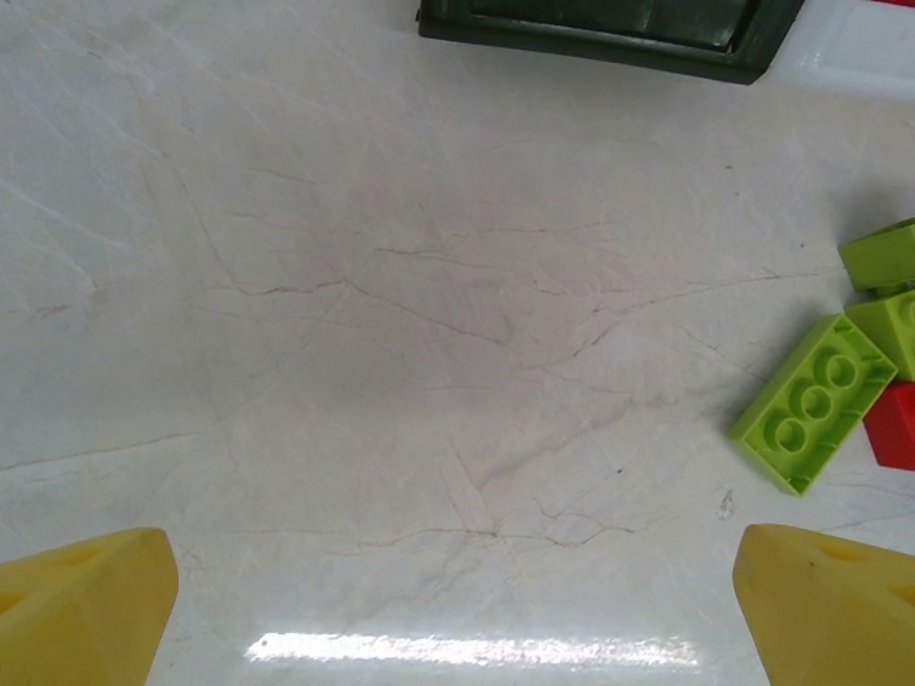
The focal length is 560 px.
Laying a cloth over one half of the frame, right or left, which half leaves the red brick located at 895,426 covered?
right
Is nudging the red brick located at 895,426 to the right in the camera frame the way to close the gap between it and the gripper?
no
